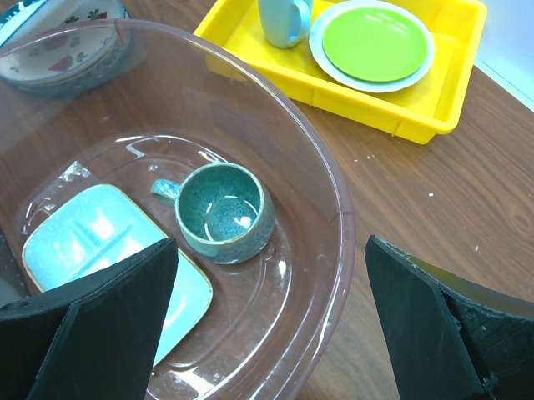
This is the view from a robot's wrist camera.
**Of the lime-green plate and the mug at (223, 206), which has the smaller depth? Answer in a sentence.**
Of the lime-green plate and the mug at (223, 206), the camera is closer to the mug.

**Estimate how far the mug at (223, 206) lies from the lime-green plate at (375, 43) in the physical scene. Round it. Answer in a sentence.**
From the lime-green plate at (375, 43) to the mug at (223, 206) it is 33 centimetres.

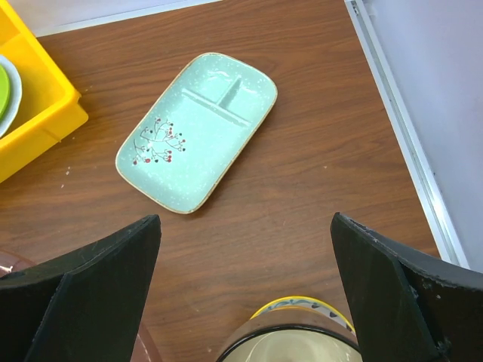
**Estimate how far the yellow tray at (50, 113) lies from the mint-green divided tray at (185, 143) in the physical scene. Round it. Answer in a sentence.**
From the mint-green divided tray at (185, 143) to the yellow tray at (50, 113) it is 16 centimetres.

